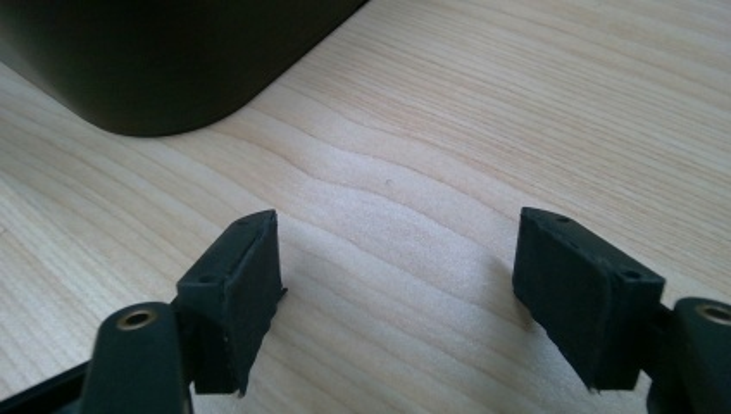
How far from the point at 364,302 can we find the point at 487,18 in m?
0.138

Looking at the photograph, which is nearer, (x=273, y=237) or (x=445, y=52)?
(x=273, y=237)

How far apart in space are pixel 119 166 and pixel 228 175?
3.7 cm

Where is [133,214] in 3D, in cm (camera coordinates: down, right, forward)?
(0.2, -7.2, 11.6)

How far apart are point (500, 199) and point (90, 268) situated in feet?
0.408

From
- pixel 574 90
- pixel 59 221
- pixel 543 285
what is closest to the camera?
pixel 543 285

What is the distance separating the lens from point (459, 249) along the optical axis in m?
0.110

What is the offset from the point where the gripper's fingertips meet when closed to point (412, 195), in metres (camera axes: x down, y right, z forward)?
(-0.010, 0.006, 0.007)

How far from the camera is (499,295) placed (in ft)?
0.338

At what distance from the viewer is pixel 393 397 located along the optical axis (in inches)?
3.57

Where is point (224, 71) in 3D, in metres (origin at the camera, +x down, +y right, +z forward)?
(-0.044, -0.046, 0.122)

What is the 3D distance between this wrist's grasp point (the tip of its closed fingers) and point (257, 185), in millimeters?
46

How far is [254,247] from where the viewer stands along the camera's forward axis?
0.235ft

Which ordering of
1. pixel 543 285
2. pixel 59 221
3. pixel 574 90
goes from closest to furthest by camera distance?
pixel 543 285
pixel 59 221
pixel 574 90

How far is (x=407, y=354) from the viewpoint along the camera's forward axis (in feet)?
0.314

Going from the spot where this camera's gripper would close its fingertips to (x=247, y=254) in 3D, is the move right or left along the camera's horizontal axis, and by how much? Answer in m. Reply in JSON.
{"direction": "left", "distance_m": 0.030}

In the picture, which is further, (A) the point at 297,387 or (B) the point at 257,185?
(B) the point at 257,185

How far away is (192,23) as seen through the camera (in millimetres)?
105

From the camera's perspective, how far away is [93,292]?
0.340 feet

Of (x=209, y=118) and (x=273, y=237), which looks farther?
(x=209, y=118)

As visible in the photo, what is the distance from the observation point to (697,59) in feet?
0.497

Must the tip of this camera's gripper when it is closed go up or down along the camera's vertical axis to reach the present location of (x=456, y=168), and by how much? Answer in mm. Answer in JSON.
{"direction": "up", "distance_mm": 19}

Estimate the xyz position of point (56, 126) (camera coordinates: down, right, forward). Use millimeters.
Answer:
(-29, -111, 134)

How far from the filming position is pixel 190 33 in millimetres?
106

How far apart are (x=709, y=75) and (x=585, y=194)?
85 mm

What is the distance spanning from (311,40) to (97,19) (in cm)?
7.6

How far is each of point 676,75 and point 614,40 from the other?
0.027 meters
